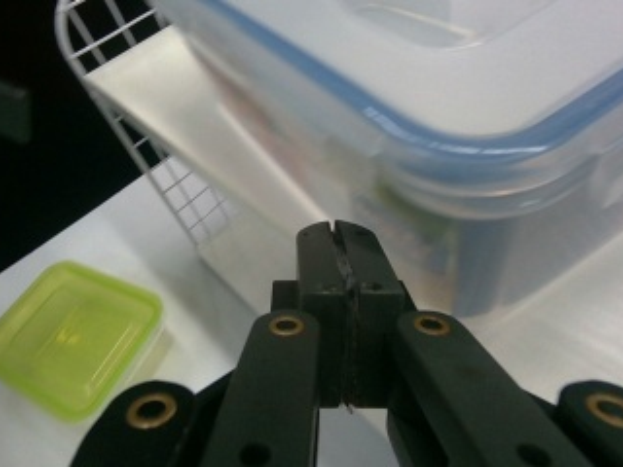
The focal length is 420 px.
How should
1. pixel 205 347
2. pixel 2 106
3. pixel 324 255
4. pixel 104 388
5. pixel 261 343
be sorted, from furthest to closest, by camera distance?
pixel 205 347
pixel 104 388
pixel 2 106
pixel 324 255
pixel 261 343

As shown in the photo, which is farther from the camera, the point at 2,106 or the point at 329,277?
the point at 2,106

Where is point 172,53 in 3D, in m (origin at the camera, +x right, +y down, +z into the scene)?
(-0.090, -0.117, 0.270)

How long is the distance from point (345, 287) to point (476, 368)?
0.096ft

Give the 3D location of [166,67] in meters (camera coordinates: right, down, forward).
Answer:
(-0.091, -0.104, 0.261)

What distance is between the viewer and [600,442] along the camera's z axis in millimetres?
53

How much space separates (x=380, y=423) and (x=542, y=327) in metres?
0.13

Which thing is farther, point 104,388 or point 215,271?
point 215,271

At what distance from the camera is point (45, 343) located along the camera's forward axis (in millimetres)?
338

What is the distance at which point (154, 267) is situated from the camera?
1.402 feet

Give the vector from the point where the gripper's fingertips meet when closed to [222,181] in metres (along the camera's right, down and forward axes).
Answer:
(-0.045, -0.029, 0.075)

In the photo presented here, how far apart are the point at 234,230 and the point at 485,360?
0.37 metres

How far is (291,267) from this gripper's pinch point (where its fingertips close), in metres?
0.27

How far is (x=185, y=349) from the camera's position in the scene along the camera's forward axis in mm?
361

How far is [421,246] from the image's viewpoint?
0.377ft

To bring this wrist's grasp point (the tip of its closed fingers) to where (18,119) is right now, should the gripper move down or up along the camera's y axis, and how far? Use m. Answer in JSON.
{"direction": "up", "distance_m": 0.061}

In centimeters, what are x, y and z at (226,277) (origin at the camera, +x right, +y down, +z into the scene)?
(-7.7, 4.0, 38.4)

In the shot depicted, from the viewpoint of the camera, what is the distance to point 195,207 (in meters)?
0.47

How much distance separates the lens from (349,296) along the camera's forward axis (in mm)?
82

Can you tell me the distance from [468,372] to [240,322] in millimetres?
322

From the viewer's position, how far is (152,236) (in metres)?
0.46

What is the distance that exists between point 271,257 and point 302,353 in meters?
0.33

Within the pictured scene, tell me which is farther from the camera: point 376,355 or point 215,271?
point 215,271

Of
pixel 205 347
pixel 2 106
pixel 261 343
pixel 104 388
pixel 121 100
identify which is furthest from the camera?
pixel 205 347

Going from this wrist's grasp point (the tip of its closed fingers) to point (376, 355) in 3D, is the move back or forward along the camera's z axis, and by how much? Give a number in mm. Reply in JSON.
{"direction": "back", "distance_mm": 31}

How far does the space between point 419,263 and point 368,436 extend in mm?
208

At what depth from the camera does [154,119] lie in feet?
0.74
